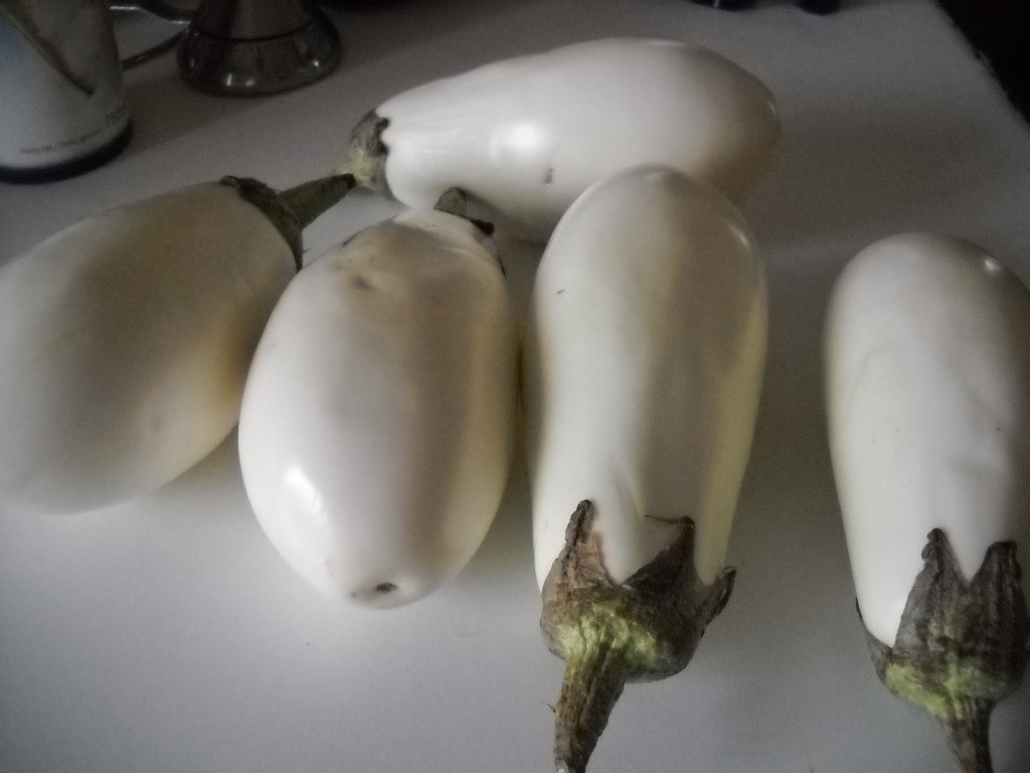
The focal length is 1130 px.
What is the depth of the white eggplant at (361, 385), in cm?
35.9
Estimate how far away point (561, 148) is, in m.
0.423
